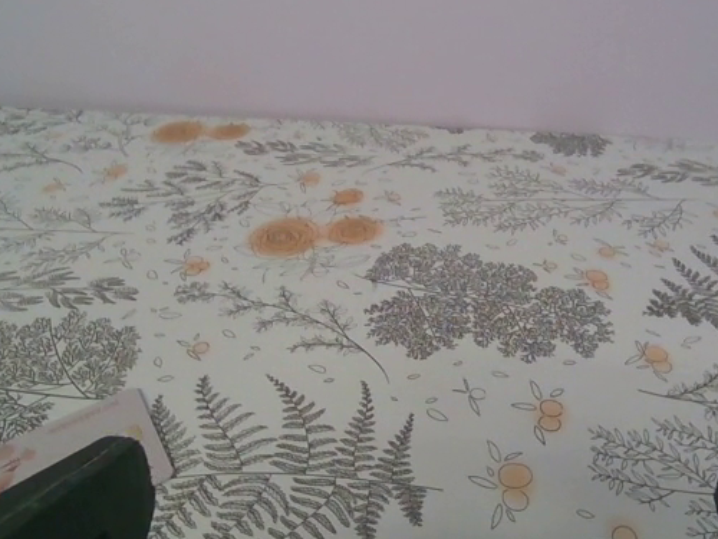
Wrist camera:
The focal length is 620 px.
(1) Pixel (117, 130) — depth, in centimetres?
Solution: 50.5
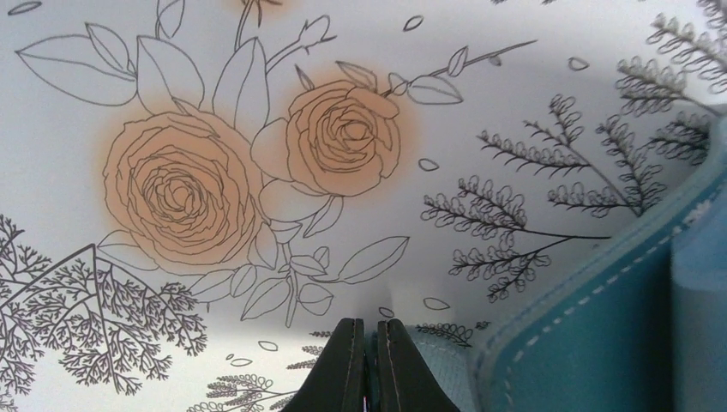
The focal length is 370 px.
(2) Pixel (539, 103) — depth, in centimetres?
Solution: 8.1
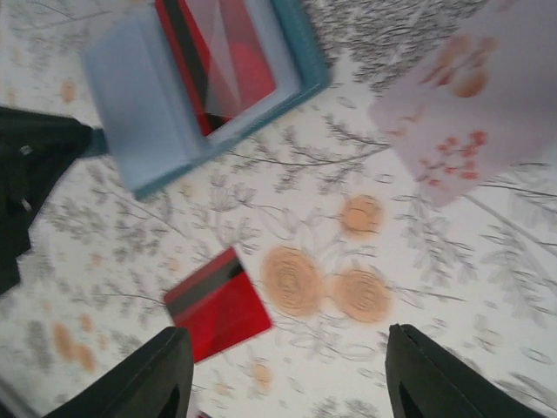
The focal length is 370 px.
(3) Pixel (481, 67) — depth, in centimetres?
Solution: 13.8
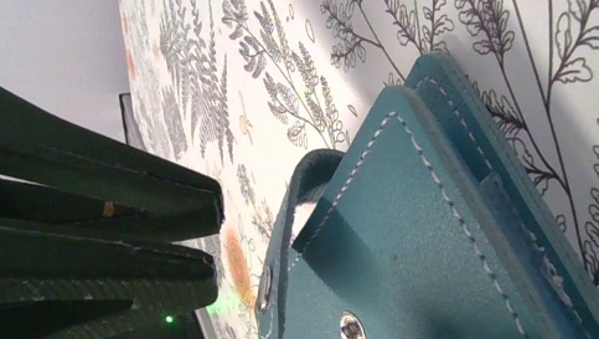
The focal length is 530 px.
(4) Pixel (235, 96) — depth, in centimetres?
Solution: 22.8
